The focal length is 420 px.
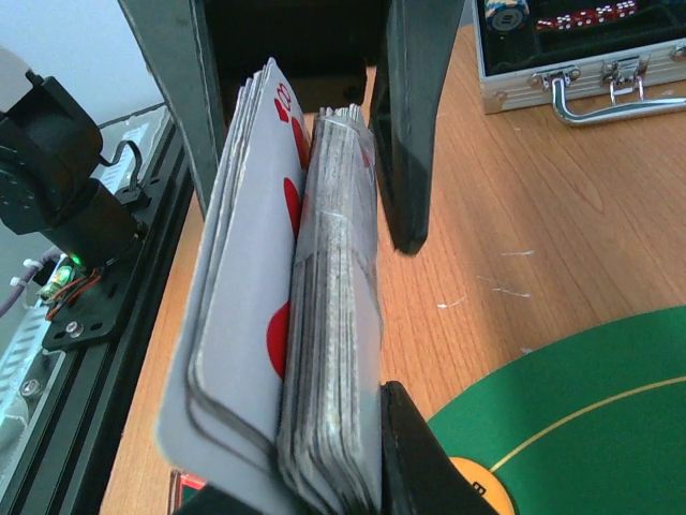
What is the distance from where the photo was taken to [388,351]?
9.72 inches

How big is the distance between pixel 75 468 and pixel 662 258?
37.6 cm

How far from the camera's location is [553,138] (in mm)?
318

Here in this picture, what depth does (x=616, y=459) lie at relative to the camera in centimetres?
17.8

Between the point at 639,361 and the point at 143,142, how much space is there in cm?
55.8

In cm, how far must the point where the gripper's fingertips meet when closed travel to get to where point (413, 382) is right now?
14.5

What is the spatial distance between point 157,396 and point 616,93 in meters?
0.401

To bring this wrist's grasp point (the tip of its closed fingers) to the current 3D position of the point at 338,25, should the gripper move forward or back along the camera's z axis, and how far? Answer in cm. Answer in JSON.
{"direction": "forward", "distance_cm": 3.8}

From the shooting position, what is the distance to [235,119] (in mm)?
81

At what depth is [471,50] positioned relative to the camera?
1.448ft

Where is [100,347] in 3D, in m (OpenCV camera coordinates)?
(-0.186, 0.070, 0.319)

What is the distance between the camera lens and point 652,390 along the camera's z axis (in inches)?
7.51

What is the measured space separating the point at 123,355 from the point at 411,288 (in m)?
0.214

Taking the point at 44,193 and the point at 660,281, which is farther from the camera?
the point at 44,193

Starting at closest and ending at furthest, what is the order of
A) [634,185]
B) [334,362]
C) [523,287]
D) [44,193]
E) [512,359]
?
[334,362] → [512,359] → [523,287] → [634,185] → [44,193]

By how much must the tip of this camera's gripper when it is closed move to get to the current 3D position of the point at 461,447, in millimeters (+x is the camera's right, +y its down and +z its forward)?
(55, 60, 104)

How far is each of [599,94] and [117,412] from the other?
1.409 feet

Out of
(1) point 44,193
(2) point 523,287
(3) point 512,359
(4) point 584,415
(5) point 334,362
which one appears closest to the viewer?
(5) point 334,362

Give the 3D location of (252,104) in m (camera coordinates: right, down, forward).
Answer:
(-0.018, -0.030, 0.084)

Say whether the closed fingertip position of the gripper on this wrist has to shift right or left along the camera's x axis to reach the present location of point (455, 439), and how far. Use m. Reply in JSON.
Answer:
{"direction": "right", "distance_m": 0.053}

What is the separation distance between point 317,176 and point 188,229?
338 mm

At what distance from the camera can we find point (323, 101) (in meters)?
0.160

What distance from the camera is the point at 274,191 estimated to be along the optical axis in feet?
0.239

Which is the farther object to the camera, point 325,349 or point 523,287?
point 523,287

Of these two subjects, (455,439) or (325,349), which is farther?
(455,439)

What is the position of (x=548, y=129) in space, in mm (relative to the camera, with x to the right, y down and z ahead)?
(161, -99, 326)

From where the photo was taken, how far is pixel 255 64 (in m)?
0.142
